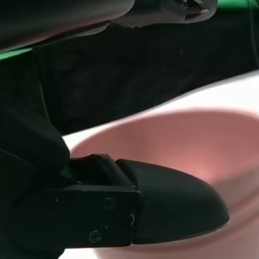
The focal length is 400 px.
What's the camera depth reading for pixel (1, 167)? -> Somewhere near 0.095 m.
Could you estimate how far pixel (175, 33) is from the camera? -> Approximately 0.847 m.
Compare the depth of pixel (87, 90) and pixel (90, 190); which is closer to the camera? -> The nearer one is pixel (90, 190).
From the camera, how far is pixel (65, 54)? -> The depth is 0.833 m.
